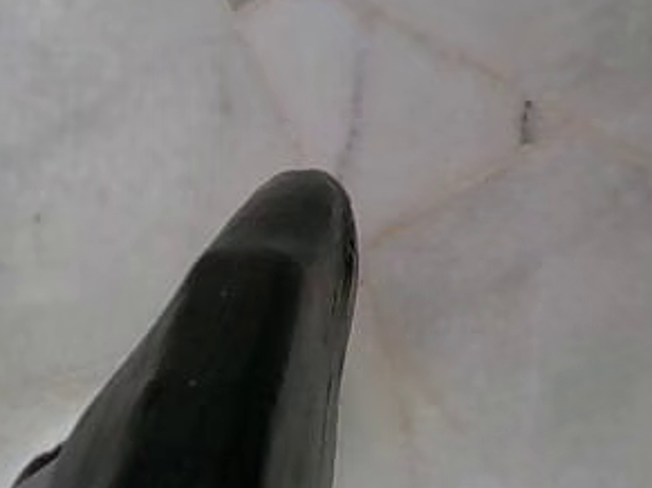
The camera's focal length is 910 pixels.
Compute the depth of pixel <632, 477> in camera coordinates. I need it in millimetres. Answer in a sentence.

Pixel <632, 477> sits about 649 mm away.

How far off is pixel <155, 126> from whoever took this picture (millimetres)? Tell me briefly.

Approximately 655 mm.

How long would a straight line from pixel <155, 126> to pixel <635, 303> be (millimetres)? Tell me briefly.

368 mm

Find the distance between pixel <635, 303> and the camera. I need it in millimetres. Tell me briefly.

Maybe 644 mm.

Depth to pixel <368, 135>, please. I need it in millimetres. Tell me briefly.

Approximately 646 mm.

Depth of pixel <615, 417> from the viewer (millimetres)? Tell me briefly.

About 648 mm.

